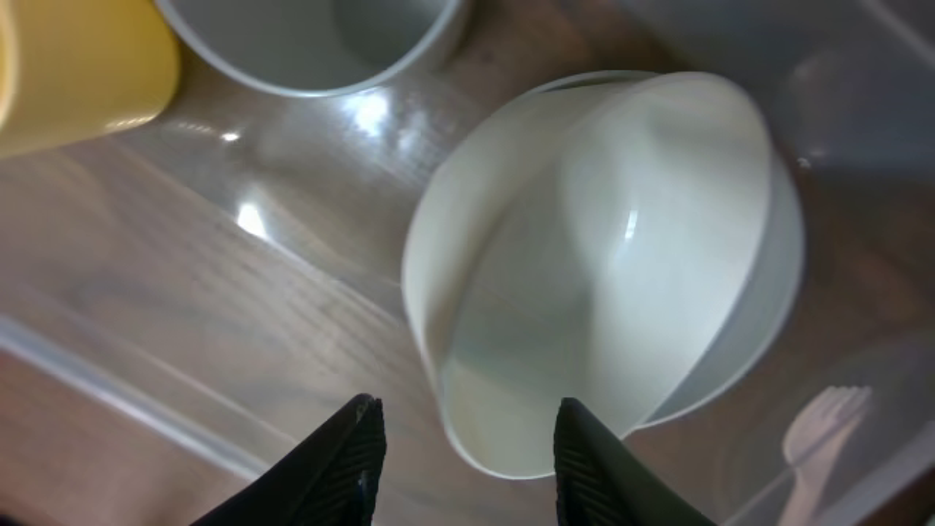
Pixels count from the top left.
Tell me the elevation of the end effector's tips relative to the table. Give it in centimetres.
The drop is 12.3 centimetres.
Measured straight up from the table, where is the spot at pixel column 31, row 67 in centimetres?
Its height is 7.9 centimetres.
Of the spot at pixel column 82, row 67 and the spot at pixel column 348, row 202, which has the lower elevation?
It's the spot at pixel column 348, row 202.
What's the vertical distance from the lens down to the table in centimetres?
The camera is at 20.3 centimetres.
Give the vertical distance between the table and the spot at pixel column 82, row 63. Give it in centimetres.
Its height is 5.8 centimetres.
